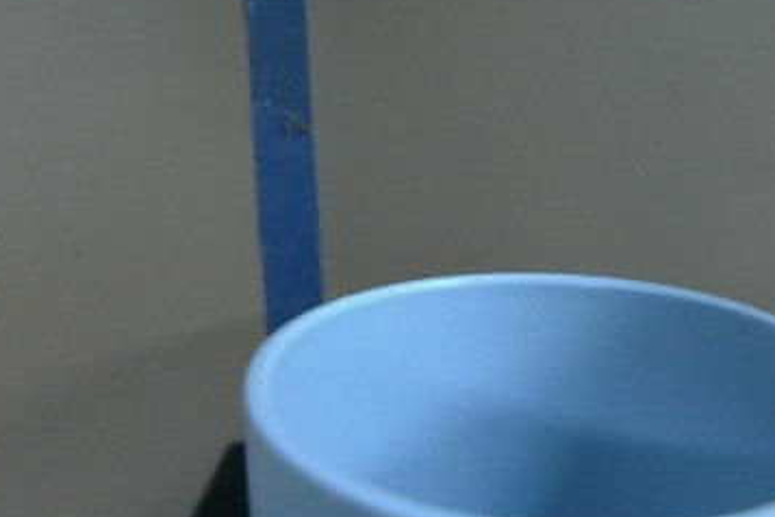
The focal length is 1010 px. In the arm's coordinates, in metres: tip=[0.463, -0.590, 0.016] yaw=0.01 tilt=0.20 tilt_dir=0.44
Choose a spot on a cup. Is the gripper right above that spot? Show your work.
Cup: pixel (493, 448)
Going straight down, the gripper lands at: (537, 473)
Error right in the picture ≈ -0.008 m
Error up in the picture ≈ 0.007 m
Picture right, in the arm's axes = (cos(yaw), sin(yaw)) = (cos(0.01), sin(0.01)) = (1.000, 0.010)
Picture up, in the arm's axes = (-sin(yaw), cos(yaw)) = (-0.010, 1.000)
Move = error right · picture right + error up · picture up = -0.008 · (1.000, 0.010) + 0.007 · (-0.010, 1.000) = (-0.008, 0.007) m
Target = tip + move = (0.463, -0.590) + (-0.008, 0.007) = (0.455, -0.583) m
Length of the move = √((-0.008)² + 0.007²) = 0.011 m
Lined up (within 0.02 m)? 0.011 < 0.02, so yes
